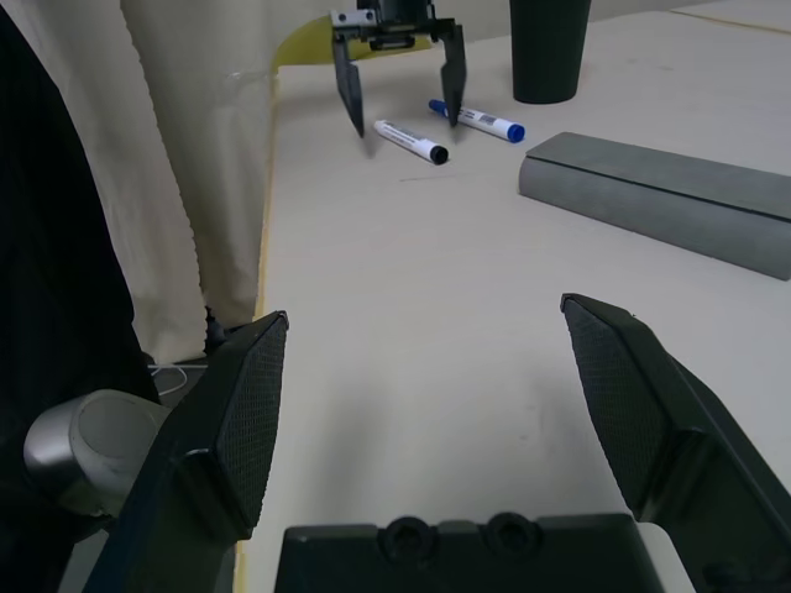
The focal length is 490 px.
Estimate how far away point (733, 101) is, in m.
0.42
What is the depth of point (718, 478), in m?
0.07
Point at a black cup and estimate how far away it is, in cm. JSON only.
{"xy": [549, 48], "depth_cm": 44.8}
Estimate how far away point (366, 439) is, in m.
0.19
